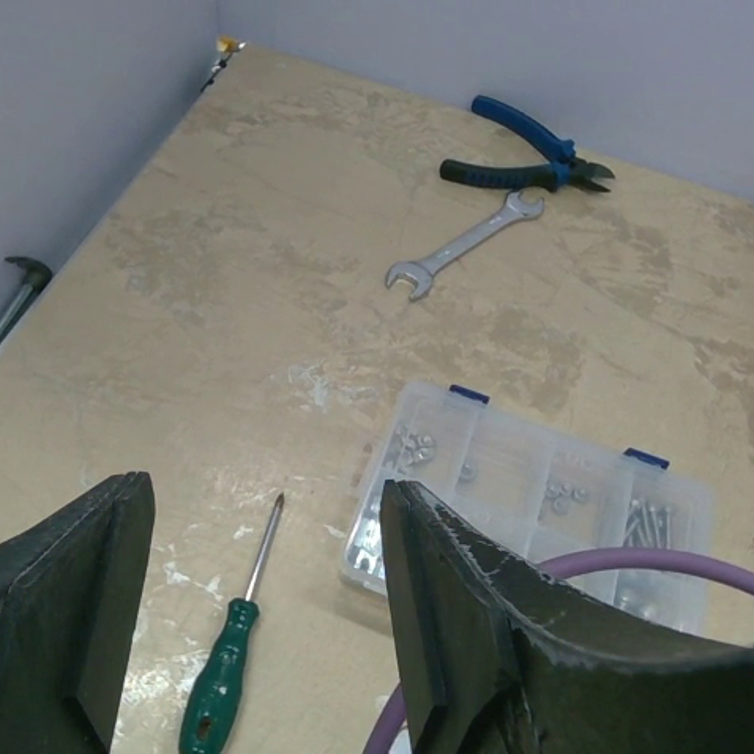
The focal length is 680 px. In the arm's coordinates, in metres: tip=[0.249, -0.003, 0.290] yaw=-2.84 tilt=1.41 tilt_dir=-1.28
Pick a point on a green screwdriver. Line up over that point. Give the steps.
Green screwdriver: at (215, 694)
Where the gripper would land: (265, 686)
Offset right in the picture ≈ -0.026 m
Offset up in the picture ≈ -0.007 m
Picture right, in the arm's axes = (cos(yaw), sin(yaw)) = (cos(-2.84), sin(-2.84)) = (-0.955, -0.297)
Picture up, in the arm's axes = (-sin(yaw), cos(yaw)) = (0.297, -0.955)
Move = offset right · picture right + offset up · picture up = -0.026 · (-0.955, -0.297) + (-0.007) · (0.297, -0.955) = (0.023, 0.014) m
Target = tip + move = (0.249, -0.003) + (0.023, 0.014) = (0.272, 0.011) m
Distance to move = √(0.023² + 0.014²) = 0.027 m
Lined up before moving (within 0.02 m)? 0.027 ≥ 0.02, so no
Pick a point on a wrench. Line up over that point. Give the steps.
Wrench: at (418, 272)
Where the gripper would land: (265, 686)
Offset right in the picture ≈ 0.114 m
Offset up in the picture ≈ 0.302 m
Picture right, in the arm's axes = (cos(yaw), sin(yaw)) = (cos(-2.84), sin(-2.84)) = (-0.955, -0.297)
Picture up, in the arm's axes = (-sin(yaw), cos(yaw)) = (0.297, -0.955)
Move = offset right · picture right + offset up · picture up = 0.114 · (-0.955, -0.297) + 0.302 · (0.297, -0.955) = (-0.019, -0.322) m
Target = tip + move = (0.249, -0.003) + (-0.019, -0.322) = (0.230, -0.325) m
Distance to move = √((-0.019)² + (-0.322)²) = 0.323 m
Lined up before moving (within 0.02 m)? 0.323 ≥ 0.02, so no
